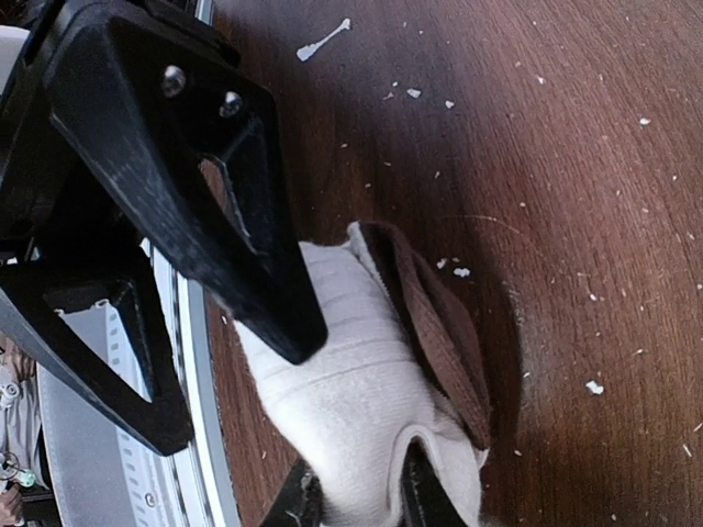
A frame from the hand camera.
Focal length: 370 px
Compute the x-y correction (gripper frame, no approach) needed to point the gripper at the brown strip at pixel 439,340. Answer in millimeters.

right 18 mm, up 36 mm

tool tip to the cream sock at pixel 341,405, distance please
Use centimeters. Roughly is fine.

3 cm

